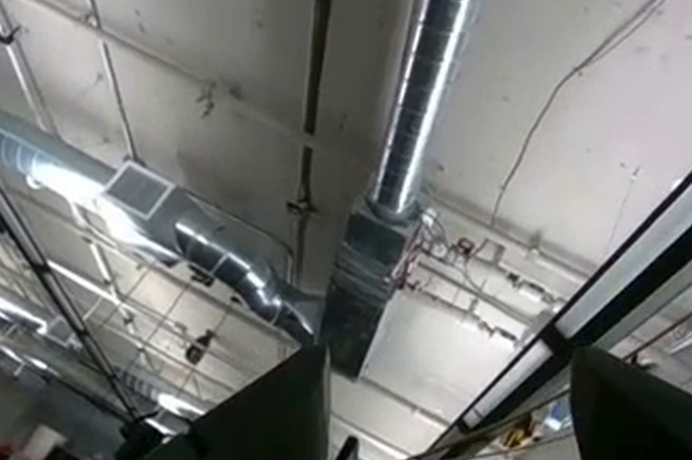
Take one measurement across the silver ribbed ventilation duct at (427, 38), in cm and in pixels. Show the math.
True size ≈ 16.1 cm
Opposite edges: (409, 33), (459, 47)
Size in pixels = sqrt((459 - 409)^2 + (47 - 33)^2) = 52 px
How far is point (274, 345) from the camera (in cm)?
506.6
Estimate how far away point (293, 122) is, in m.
3.073
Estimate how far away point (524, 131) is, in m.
2.605
